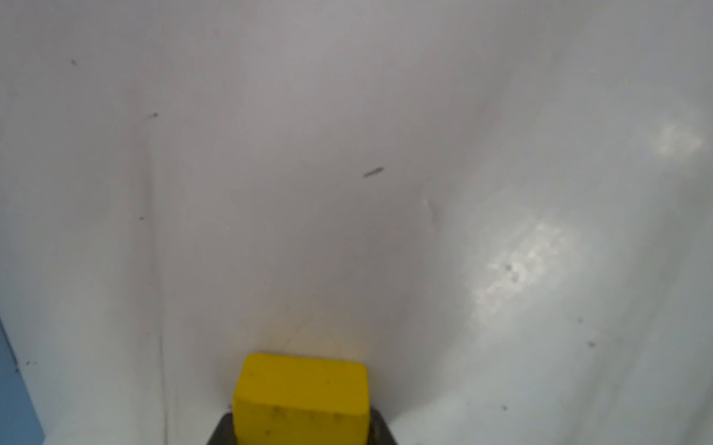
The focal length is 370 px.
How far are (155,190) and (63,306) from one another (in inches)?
1.82

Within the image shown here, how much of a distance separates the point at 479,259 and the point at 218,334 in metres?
0.065

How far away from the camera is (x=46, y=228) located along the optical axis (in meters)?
0.080

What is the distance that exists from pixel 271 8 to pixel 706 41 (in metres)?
0.070

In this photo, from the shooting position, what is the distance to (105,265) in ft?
0.274

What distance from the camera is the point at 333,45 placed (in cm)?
6.7

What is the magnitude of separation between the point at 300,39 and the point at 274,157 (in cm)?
2.1

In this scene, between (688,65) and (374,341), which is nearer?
(688,65)

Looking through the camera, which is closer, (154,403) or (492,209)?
(492,209)

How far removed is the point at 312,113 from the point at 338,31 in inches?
0.56

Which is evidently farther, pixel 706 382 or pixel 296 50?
pixel 706 382

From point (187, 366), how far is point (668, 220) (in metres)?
0.111

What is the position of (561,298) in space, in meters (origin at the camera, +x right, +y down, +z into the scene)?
(0.041, 0.015, 0.084)

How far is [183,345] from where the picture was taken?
9.2 centimetres

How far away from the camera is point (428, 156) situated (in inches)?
2.93

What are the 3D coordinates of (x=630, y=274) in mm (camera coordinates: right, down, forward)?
(53, 10, 82)

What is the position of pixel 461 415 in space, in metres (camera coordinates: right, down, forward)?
(0.025, 0.045, 0.096)

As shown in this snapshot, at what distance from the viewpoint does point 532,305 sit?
85 mm

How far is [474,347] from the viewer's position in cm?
8.9

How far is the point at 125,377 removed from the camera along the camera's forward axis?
0.096 m

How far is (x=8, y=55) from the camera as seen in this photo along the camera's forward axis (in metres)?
0.067
